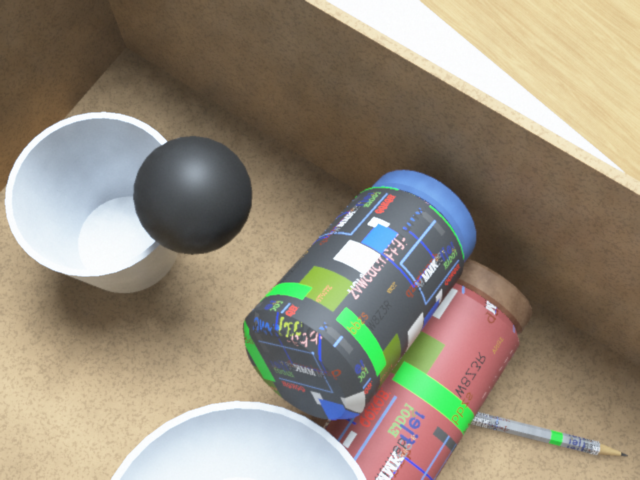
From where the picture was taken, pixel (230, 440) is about 15.6 inches away.
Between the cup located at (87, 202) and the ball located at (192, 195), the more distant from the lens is the cup.
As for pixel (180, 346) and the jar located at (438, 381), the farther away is pixel (180, 346).
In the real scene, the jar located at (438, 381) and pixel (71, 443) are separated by 8.3 inches, point to point.
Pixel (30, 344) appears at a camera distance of 18.9 inches.
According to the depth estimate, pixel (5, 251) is 19.6 inches from the camera.
